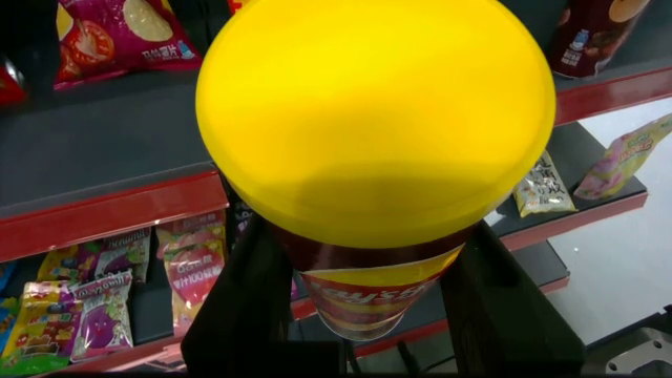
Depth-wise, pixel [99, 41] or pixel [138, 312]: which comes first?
Pixel [99, 41].
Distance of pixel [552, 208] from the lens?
About 75.9 cm.
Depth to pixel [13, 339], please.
About 62.0 cm.
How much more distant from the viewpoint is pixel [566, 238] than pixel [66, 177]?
About 96.5 cm.
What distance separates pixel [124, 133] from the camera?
About 34.6 cm.
